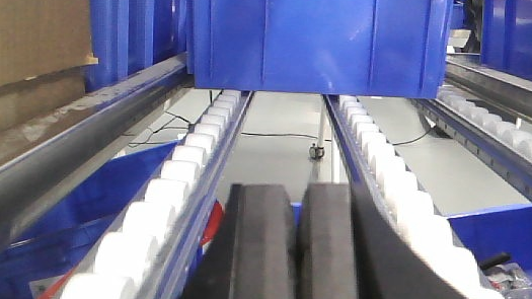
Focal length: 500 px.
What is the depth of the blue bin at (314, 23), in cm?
61.3
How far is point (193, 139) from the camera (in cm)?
47.4
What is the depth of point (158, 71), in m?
0.601
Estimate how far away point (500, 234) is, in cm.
95.1
